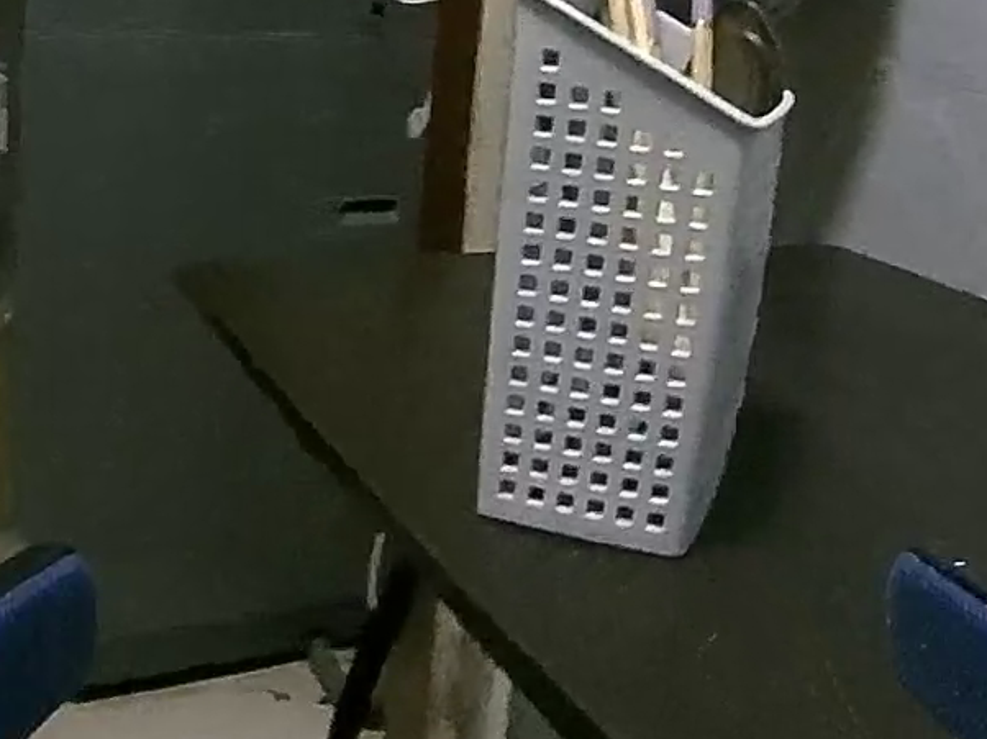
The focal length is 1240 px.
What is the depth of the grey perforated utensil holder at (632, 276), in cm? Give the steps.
Physical size ≈ 15.4 cm
Edge pixels: (615, 546), (653, 57)
Apparent size = sqrt((653 - 615)^2 + (546 - 57)^2) = 490 px
Depth = focal length * physical size / apparent size = 1240 * 15.4 / 490 = 39.0 cm
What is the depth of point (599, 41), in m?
0.351
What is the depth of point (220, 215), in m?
1.314
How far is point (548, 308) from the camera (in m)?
0.374
